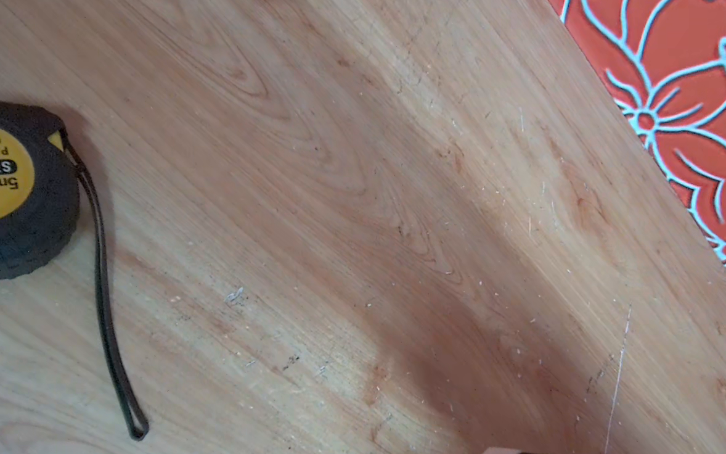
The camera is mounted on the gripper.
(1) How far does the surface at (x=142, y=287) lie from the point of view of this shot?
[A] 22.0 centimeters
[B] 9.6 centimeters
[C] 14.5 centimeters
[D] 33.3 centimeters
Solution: A
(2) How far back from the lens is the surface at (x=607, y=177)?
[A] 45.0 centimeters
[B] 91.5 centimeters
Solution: A
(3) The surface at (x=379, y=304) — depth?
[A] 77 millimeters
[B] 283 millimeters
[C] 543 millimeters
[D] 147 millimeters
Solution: B
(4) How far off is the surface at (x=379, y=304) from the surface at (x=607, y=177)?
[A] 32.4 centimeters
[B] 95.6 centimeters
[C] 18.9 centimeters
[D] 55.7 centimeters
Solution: A
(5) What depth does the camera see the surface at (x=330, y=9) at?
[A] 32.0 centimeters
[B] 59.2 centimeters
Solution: A
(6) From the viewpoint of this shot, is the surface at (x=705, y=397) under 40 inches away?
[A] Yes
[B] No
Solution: A
